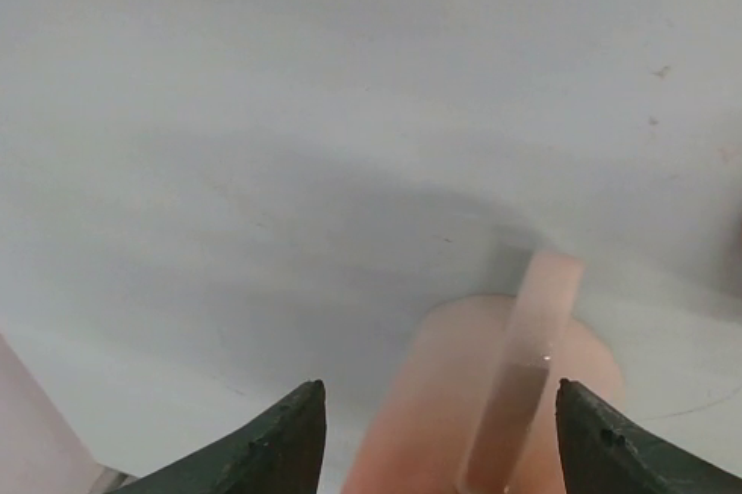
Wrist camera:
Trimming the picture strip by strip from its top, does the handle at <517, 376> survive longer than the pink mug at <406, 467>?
no
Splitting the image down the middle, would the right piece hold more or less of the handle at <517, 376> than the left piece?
more
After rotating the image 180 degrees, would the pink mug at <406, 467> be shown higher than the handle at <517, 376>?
yes
